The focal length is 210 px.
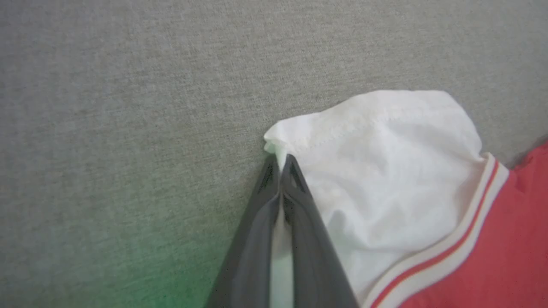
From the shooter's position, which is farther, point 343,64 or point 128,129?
point 343,64

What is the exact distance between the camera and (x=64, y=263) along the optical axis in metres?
0.071

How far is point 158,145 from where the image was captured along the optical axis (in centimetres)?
8.5

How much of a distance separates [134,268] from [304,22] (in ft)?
0.453

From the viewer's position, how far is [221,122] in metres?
0.092

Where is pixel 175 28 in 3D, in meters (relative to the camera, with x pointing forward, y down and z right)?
(0.100, -0.057, -0.047)

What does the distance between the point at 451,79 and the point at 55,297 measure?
0.218 meters

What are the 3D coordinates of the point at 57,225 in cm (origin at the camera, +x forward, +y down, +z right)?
(7.3, 3.0, -8.0)

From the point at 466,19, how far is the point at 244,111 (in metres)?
0.175

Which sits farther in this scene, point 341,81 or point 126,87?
point 341,81

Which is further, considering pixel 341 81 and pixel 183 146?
pixel 341 81

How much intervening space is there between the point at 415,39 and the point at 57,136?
7.49 inches

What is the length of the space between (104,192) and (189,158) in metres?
0.034

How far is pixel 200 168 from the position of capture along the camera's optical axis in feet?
0.283

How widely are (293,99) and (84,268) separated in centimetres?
10.8

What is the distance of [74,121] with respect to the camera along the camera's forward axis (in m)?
0.082

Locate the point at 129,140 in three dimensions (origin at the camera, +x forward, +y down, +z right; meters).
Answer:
(0.084, -0.002, -0.059)

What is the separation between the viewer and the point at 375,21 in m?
0.123

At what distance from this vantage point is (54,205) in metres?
0.075

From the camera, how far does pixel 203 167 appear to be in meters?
0.087

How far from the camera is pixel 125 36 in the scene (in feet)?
0.310
